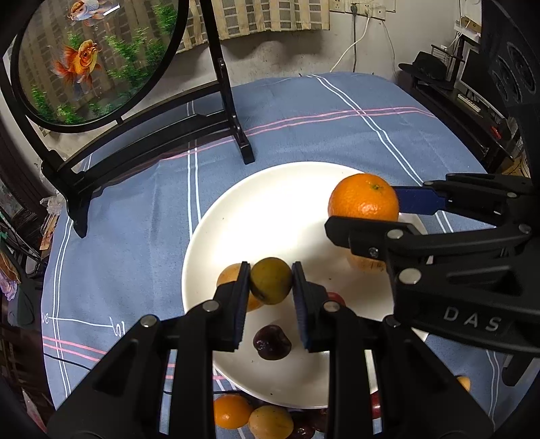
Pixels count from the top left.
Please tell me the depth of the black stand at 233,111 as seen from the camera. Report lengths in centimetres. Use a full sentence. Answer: From the lens, the black stand at 233,111 is about 28.4 centimetres away.
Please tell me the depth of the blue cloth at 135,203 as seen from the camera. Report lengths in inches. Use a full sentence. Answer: Seen from the camera, the blue cloth at 135,203 lies at a depth of 10.8 inches.
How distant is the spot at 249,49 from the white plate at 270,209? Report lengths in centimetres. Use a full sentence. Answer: The white plate at 270,209 and the spot at 249,49 are 84.3 centimetres apart.
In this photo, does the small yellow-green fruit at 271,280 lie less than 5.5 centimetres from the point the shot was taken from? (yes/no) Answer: no
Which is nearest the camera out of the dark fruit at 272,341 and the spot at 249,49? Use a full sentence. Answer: Between the dark fruit at 272,341 and the spot at 249,49, the lens is nearest to the dark fruit at 272,341.
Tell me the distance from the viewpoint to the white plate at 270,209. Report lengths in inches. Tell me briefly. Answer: The depth of the white plate at 270,209 is 9.3 inches.
